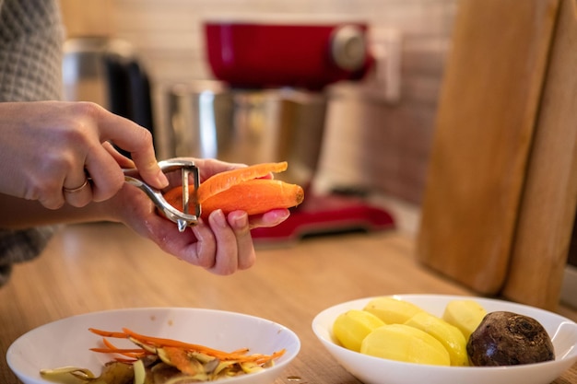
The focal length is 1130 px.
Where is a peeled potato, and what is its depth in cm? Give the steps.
Position in the image: (405, 345)
Edge pixels: (364, 338), (448, 353)
Size in the image = √((448 − 364)² + (353 − 338)²) = 85 px
Actual size ≈ 6.3 cm
Depth = focal length × actual size ÷ size in the image = 1130 × 6.3 ÷ 85 = 83.8 cm
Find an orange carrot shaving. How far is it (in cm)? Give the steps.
Position in the image: (178, 346)
Edge pixels: (89, 330), (279, 355)
Size in the image = √((279 − 89)² + (355 − 330)²) = 192 px
Actual size ≈ 14.6 cm
Depth = focal length × actual size ÷ size in the image = 1130 × 14.6 ÷ 192 = 85.9 cm
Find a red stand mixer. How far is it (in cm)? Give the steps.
Position in the image: (276, 111)
Edge pixels: (236, 19), (324, 233)
Size in the image = √((324 − 236)² + (233 − 19)²) = 231 px
Actual size ≈ 30.7 cm
Depth = focal length × actual size ÷ size in the image = 1130 × 30.7 ÷ 231 = 150.2 cm
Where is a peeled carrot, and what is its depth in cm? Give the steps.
Position in the image: (241, 191)
Edge pixels: (164, 196), (300, 187)
Size in the image = √((300 − 164)² + (196 − 187)²) = 136 px
Actual size ≈ 10.9 cm
Depth = focal length × actual size ÷ size in the image = 1130 × 10.9 ÷ 136 = 90.6 cm
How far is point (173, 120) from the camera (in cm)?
153.5
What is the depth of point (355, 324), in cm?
87.4
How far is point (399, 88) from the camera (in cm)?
159.4
